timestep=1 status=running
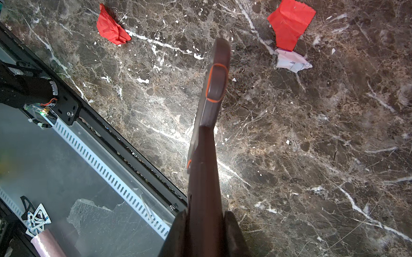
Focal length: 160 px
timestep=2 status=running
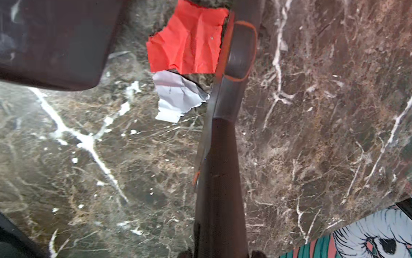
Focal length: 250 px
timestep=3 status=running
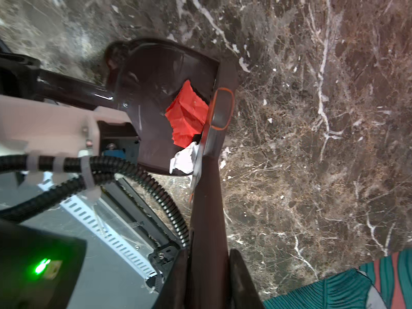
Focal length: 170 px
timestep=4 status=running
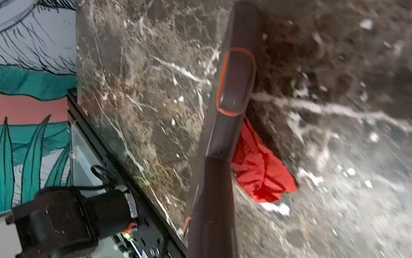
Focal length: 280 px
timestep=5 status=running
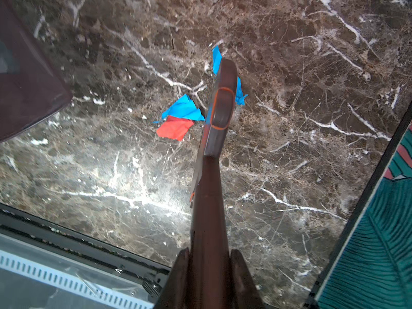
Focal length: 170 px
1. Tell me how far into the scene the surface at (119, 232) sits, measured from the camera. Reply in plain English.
14.0 inches, roughly.
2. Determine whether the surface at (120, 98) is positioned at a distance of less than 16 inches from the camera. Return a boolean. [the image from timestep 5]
true
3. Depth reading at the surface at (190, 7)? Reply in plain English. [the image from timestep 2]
It's about 8.5 inches away.
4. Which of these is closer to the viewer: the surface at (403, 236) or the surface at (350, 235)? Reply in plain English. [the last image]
It looks like the surface at (403, 236) is nearer.
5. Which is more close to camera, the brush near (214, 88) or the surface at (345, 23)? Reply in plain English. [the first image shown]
It looks like the brush near (214, 88) is nearer.
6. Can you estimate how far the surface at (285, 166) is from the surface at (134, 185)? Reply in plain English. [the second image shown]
It's about 8.7 inches.
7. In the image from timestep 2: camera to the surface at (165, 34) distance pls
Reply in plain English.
About 8.7 inches.
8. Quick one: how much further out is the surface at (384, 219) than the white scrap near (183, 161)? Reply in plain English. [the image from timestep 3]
Looks like 3.6 inches.
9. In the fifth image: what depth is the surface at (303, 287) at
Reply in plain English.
The surface at (303, 287) sits about 14.8 inches away.
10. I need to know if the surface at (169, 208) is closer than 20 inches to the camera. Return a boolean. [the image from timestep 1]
true
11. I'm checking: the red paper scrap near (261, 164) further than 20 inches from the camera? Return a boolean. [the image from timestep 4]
false
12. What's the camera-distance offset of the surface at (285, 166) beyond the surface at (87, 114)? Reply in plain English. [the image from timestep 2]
5.2 inches farther.
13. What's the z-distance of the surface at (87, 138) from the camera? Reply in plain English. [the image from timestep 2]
Around 10.3 inches.
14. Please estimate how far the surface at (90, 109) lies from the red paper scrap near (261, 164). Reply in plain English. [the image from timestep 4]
Roughly 16.2 inches in a straight line.
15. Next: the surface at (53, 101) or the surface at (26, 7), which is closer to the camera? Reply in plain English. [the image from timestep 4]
The nearer one is the surface at (26, 7).
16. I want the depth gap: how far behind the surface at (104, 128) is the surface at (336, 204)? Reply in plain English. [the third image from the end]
8.2 inches behind.
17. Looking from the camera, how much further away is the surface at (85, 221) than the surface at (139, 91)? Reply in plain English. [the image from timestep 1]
Estimated 3.4 inches.
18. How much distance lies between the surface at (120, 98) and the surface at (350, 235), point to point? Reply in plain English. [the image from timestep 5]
Looks like 23.0 inches.
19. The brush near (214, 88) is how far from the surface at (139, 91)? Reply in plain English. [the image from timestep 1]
Estimated: 11.1 inches.
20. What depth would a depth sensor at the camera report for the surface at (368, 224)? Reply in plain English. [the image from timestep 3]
14.9 inches, roughly.
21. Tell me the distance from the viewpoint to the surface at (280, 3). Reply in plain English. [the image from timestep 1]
About 10.9 inches.
